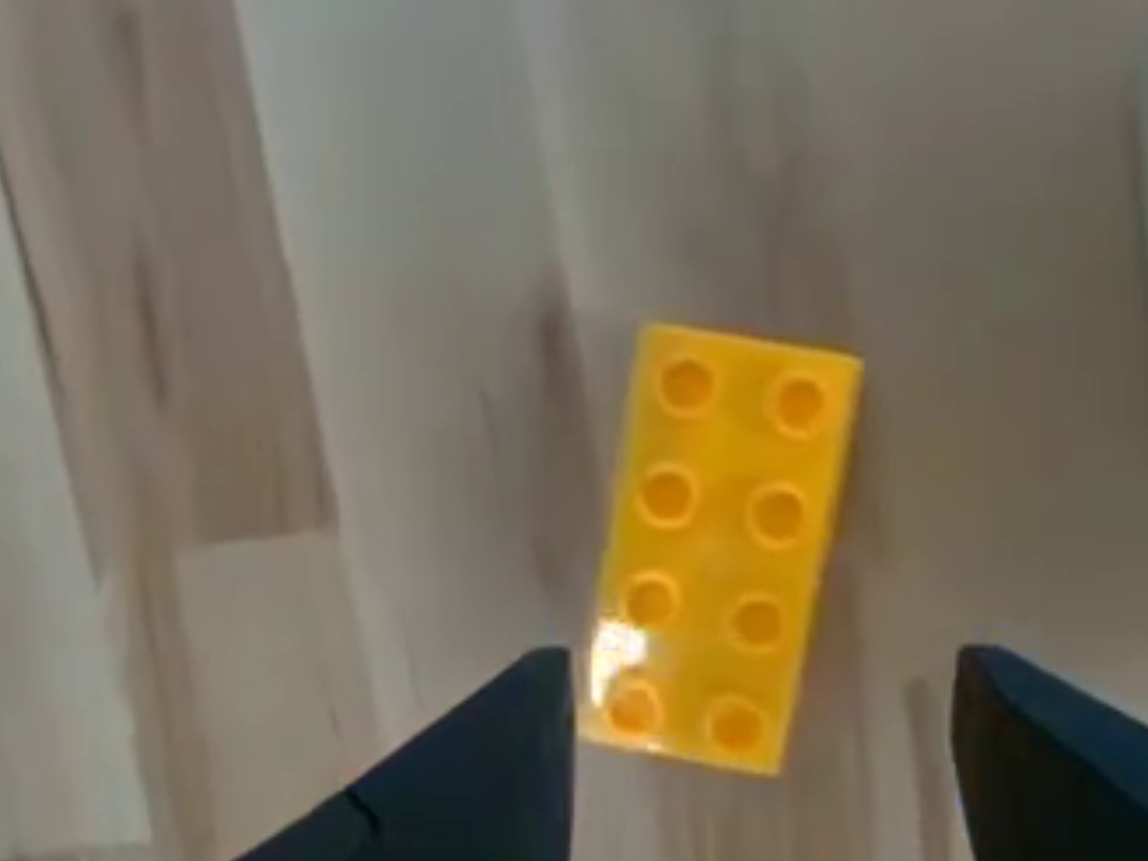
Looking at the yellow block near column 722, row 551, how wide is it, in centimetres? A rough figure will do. 3 cm
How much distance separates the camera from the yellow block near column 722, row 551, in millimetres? 165 mm
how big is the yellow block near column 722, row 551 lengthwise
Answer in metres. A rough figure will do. 0.06 m
